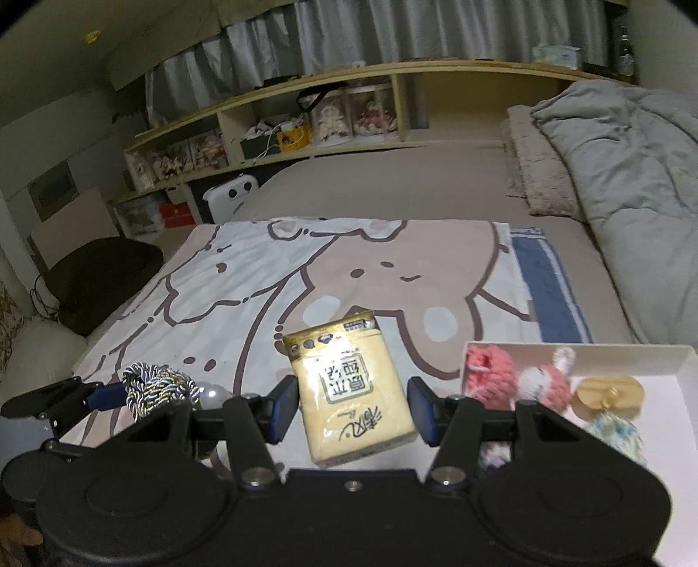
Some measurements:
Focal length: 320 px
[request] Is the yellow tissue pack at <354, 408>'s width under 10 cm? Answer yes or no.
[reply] Yes
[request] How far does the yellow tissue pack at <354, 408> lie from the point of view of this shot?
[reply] Roughly 12.8 cm from the viewpoint.
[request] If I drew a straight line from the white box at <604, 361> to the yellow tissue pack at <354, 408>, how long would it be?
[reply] approx 32.2 cm
